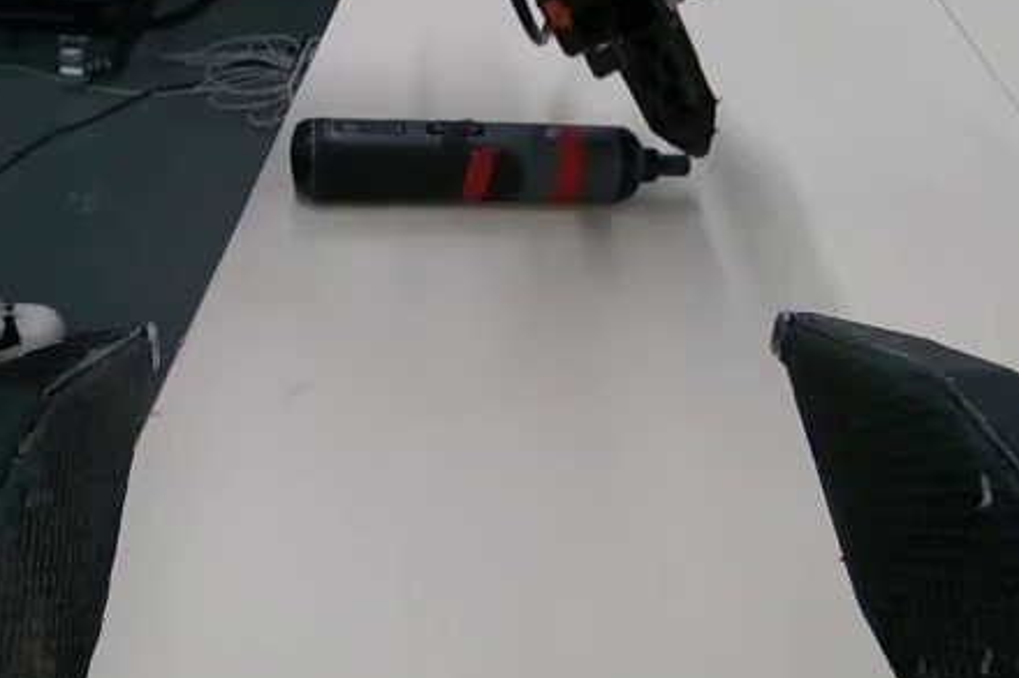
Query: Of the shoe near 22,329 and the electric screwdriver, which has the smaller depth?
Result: electric screwdriver
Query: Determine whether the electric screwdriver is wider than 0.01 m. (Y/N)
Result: Y.
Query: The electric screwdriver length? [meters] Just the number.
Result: 0.176
